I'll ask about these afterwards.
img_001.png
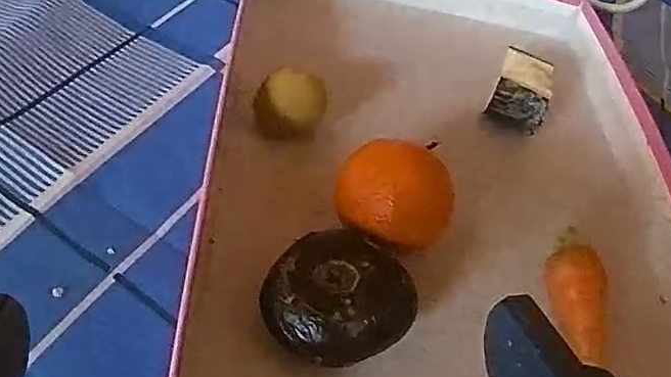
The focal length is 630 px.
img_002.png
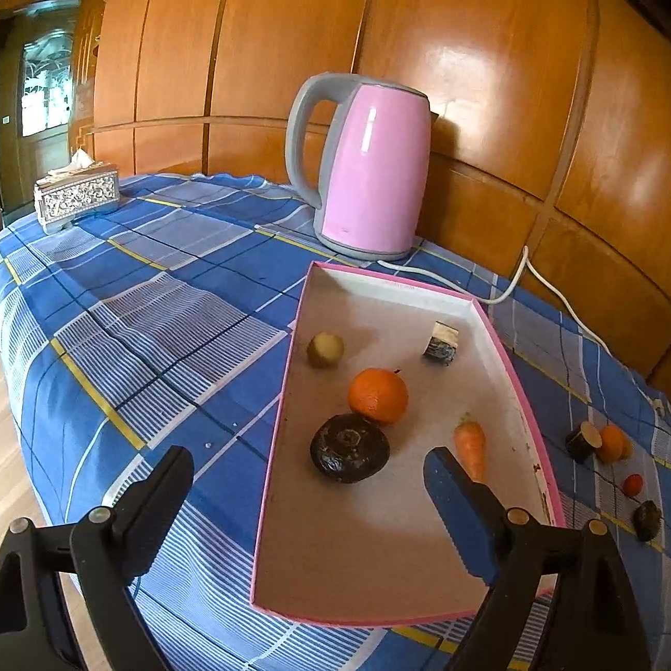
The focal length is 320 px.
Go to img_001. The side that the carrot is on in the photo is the right.
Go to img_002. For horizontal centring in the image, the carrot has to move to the left.
